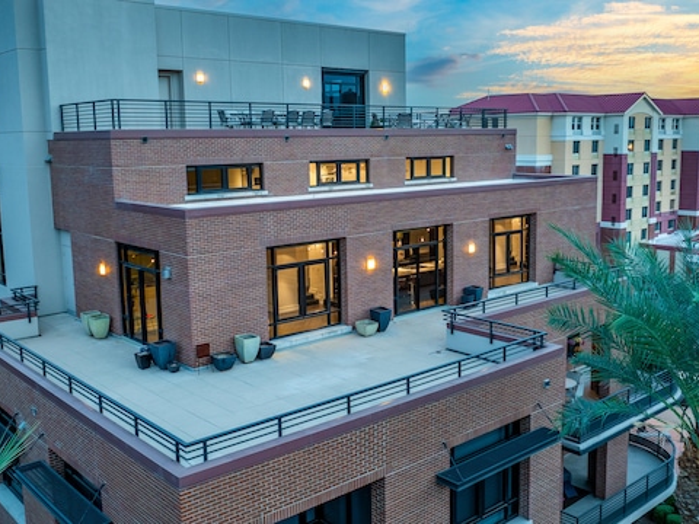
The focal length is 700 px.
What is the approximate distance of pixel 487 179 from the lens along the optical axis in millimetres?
28610

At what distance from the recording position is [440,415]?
1471 cm

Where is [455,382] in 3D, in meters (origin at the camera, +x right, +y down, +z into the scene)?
(2.24, 2.56, 15.04)

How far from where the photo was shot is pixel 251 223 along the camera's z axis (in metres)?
17.6

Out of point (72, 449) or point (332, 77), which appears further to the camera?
point (332, 77)

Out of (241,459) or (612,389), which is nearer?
(241,459)

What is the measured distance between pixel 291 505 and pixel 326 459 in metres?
1.02

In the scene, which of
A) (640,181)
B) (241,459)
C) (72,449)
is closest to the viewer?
(241,459)

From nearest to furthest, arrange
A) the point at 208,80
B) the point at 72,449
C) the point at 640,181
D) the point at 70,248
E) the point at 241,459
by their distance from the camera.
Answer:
the point at 241,459
the point at 72,449
the point at 70,248
the point at 208,80
the point at 640,181

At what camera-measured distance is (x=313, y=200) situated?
1883cm

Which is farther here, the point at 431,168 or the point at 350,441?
the point at 431,168

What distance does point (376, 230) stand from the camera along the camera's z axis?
67.6 feet

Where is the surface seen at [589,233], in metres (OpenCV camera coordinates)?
(9.37, -1.11, 27.98)

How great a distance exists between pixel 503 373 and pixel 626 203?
66449 millimetres

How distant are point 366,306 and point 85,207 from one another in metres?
8.76

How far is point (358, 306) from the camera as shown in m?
20.2

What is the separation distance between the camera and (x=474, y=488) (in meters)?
16.6

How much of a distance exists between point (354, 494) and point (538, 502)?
5937 mm

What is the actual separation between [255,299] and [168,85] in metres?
11.5

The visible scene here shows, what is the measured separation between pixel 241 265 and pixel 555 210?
13.7 meters

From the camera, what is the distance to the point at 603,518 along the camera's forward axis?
21.5m

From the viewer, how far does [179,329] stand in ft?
56.0

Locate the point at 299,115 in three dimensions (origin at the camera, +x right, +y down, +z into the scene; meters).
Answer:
(-1.77, -5.13, 24.42)
